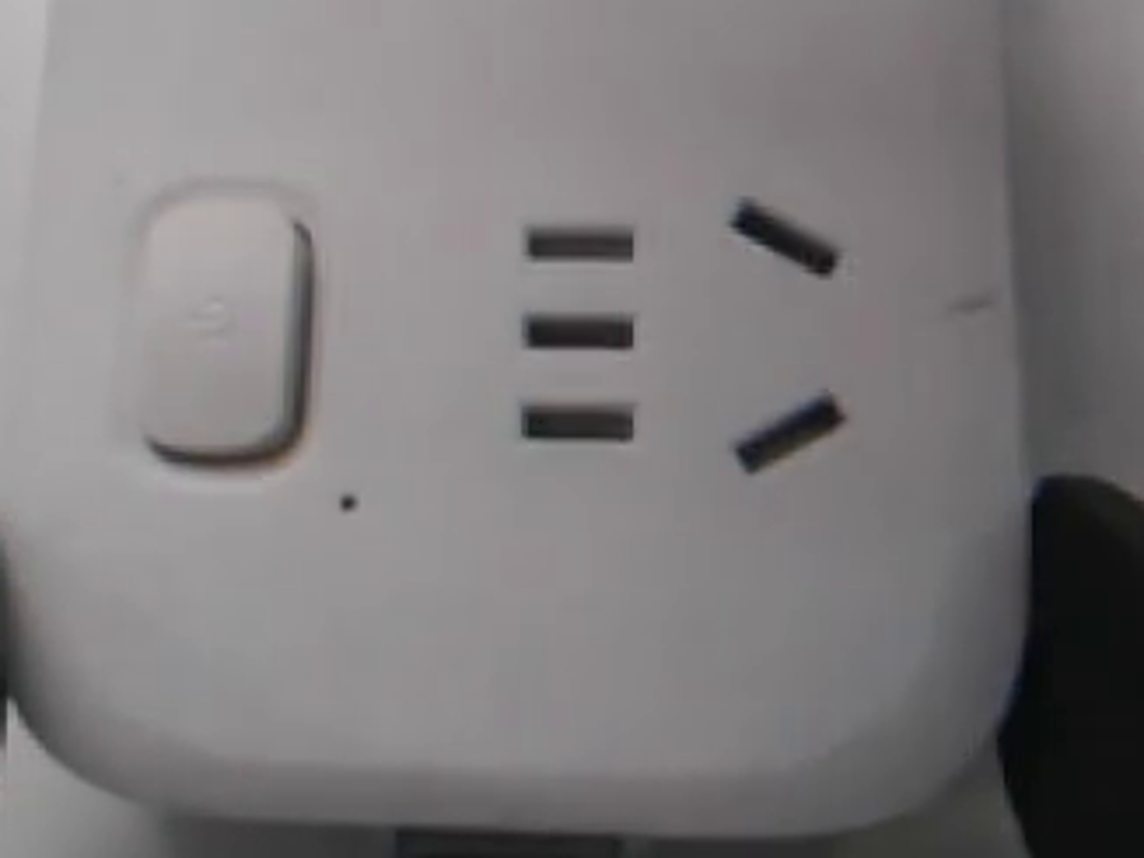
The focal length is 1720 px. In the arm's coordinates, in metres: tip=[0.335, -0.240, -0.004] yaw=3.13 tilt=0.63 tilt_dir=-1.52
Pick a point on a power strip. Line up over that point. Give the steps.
Power strip: pixel (509, 96)
Where the gripper would land: (511, 689)
Offset right in the picture ≈ 0.000 m
Offset up in the picture ≈ 0.040 m
Picture right, in the arm's axes = (cos(yaw), sin(yaw)) = (cos(3.13), sin(3.13)) = (-1.000, 0.012)
Picture up, in the arm's axes = (-sin(yaw), cos(yaw)) = (-0.012, -1.000)
Move = offset right × picture right + offset up × picture up = 0.000 × (-1.000, 0.012) + 0.040 × (-0.012, -1.000) = (0.000, -0.040) m
Goal = tip + move = (0.335, -0.240) + (0.000, -0.040) = (0.335, -0.280) m
Distance to move = √(0.000² + (-0.040)²) = 0.040 m
Lined up to begin with (within 0.02 m)? 0.040 ≥ 0.02, so no
